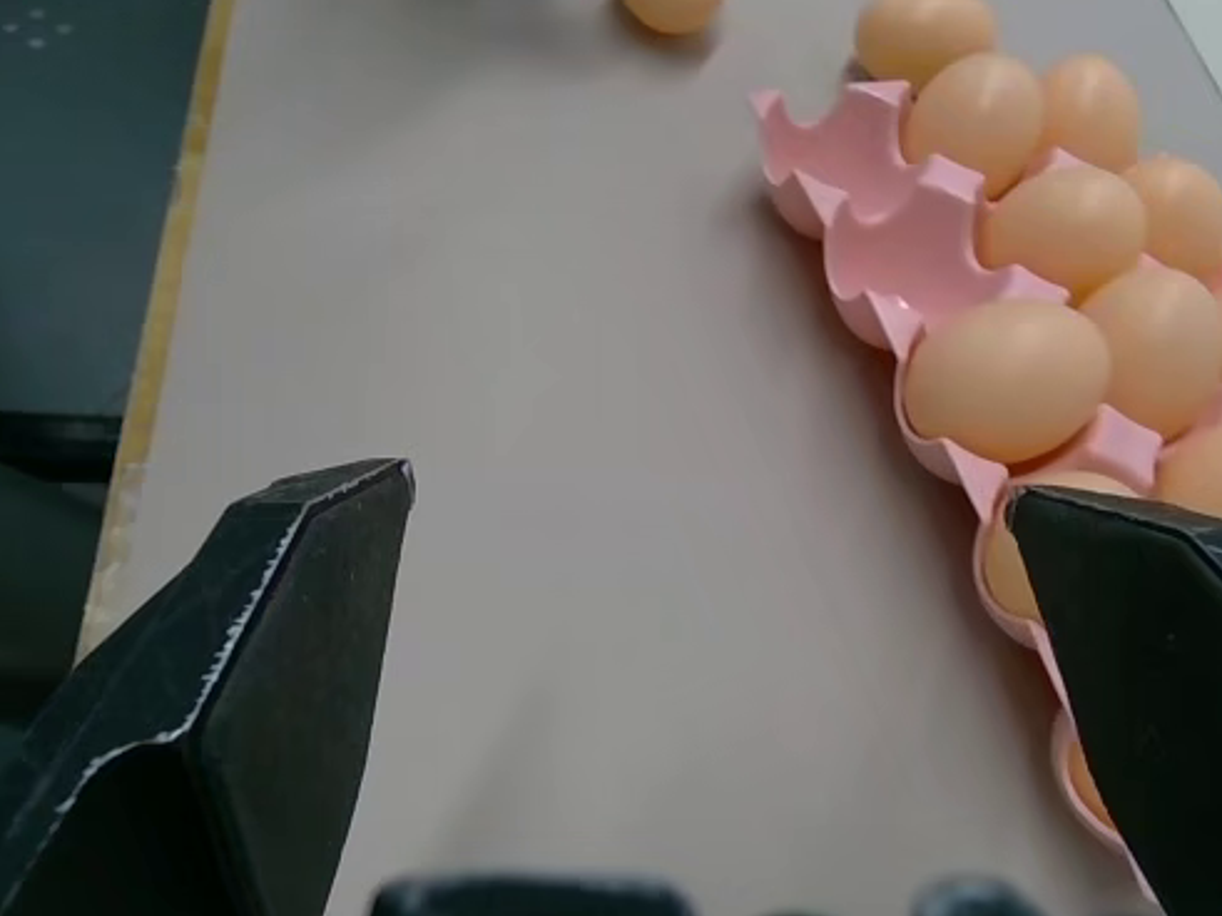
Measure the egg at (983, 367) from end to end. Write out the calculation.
Actual span: about 4.3 cm
Edges: (919, 346), (1096, 405)
Span in pixels = sqrt((1096 - 919)^2 + (405 - 346)^2) = 187 px
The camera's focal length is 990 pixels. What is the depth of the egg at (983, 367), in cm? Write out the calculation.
Distance from the camera = focal length * actual span / span in pixels = 990 * 4.3 / 187 = 22.8 cm
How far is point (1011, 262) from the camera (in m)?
0.265
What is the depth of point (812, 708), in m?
0.217
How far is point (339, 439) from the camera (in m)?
0.231
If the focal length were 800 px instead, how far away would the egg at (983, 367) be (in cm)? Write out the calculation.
Distance from the camera = focal length * actual span / span in pixels = 800 * 4.3 / 187 = 18.4 cm
